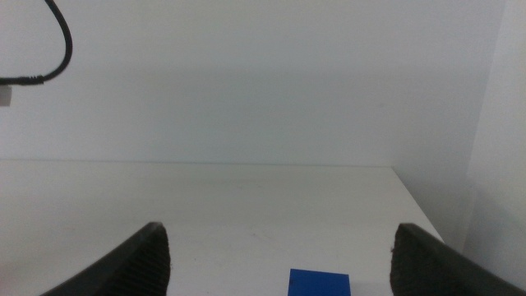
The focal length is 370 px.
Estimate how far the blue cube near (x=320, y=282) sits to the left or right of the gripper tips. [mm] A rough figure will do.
45 mm right
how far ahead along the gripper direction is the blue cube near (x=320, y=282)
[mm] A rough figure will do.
roughly 167 mm
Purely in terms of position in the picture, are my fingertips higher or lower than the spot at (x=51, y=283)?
higher
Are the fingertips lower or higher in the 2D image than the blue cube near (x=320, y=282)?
higher
